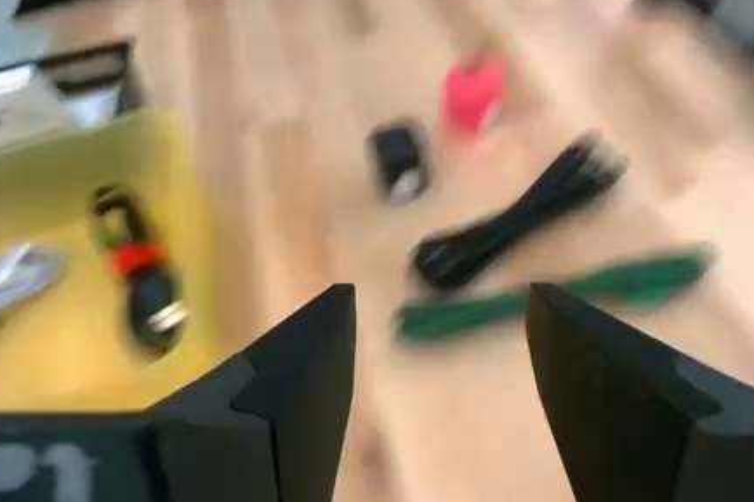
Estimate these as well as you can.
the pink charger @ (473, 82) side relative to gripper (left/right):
right
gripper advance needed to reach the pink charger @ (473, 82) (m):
0.292
